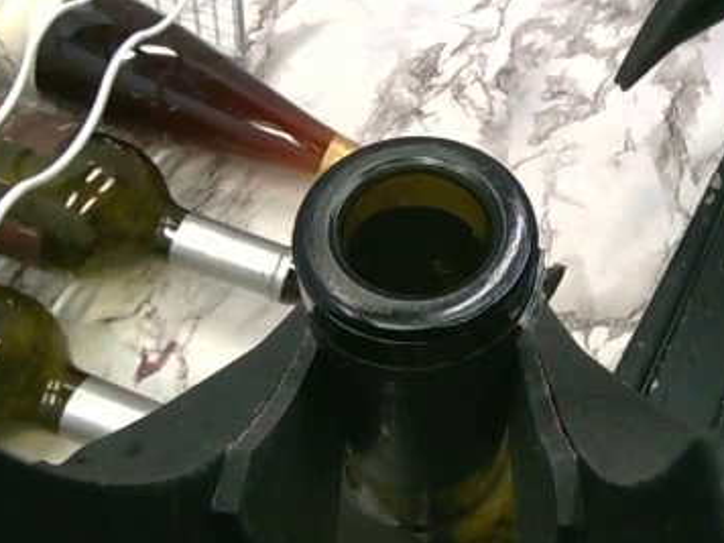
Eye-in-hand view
What is the range offset of point (x=153, y=247) behind point (x=718, y=1)?
Answer: 131 millimeters
What is the range offset of point (x=611, y=66) behind point (x=694, y=389)?
Answer: 107 millimeters
What is the range offset of point (x=566, y=76) behind point (x=82, y=224)?
Answer: 152 millimeters
Camera distance of point (x=635, y=257)?
Answer: 482 millimeters
What's the straight distance from point (x=153, y=247) over to point (x=82, y=224)?
Answer: 34 millimeters
